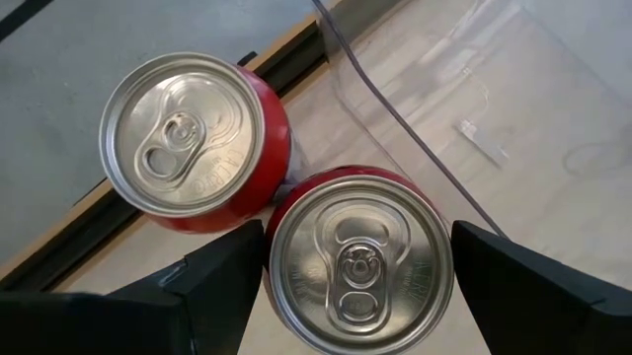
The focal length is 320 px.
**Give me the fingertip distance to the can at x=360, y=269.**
I'd put it at 17 mm.

